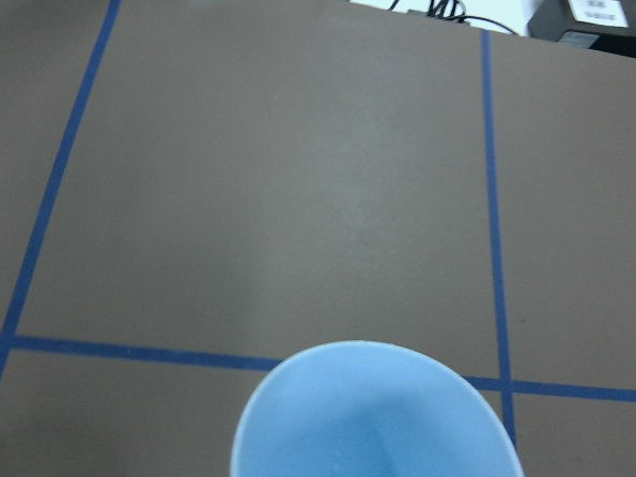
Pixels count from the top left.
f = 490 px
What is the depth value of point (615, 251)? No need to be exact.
Depth: 48 cm.

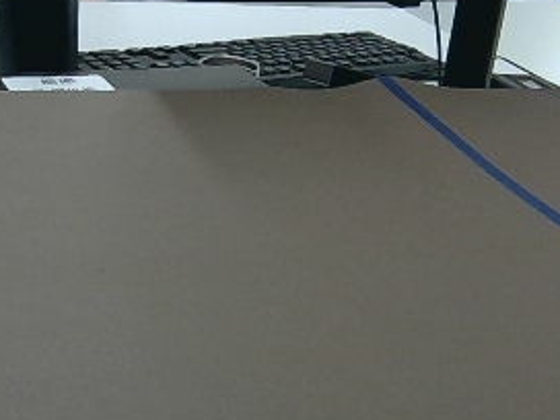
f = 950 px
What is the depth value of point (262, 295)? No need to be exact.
Depth: 39 cm.

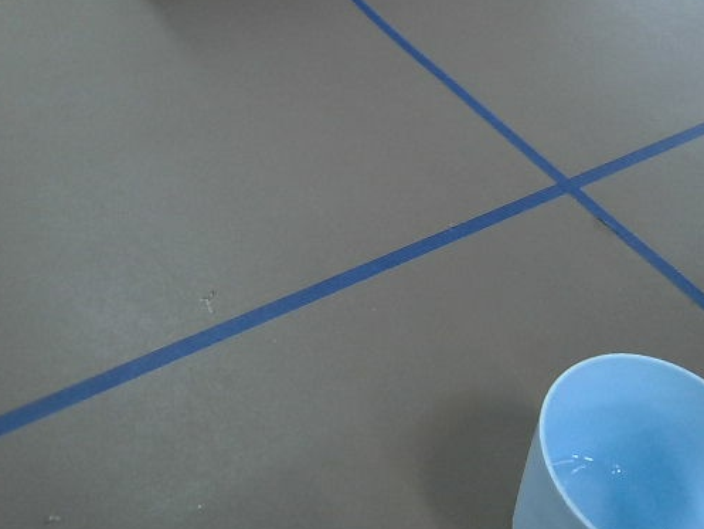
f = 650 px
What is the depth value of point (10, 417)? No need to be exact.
Depth: 30 cm.

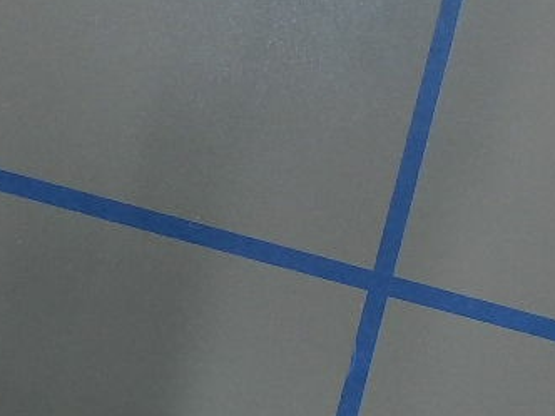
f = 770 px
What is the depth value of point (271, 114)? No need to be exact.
Depth: 38 cm.

